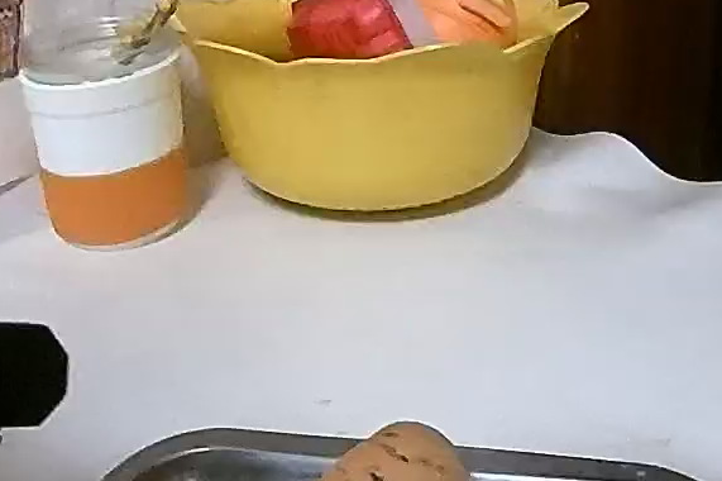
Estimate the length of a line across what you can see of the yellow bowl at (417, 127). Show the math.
True size ≈ 16.3 cm
Edge pixels: (215, 111), (539, 82)
Size in the image = √((539 − 215)² + (111 − 82)²) = 325 px
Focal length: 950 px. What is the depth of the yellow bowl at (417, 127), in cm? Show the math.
Distance from the camera = focal length × true size / size in the image = 950 × 16.3 / 325 = 47.6 cm
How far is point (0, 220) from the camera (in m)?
0.45
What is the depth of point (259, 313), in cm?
40.4
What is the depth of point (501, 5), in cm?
50.1
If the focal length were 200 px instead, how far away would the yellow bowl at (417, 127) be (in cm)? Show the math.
Distance from the camera = focal length × true size / size in the image = 200 × 16.3 / 325 = 10.0 cm
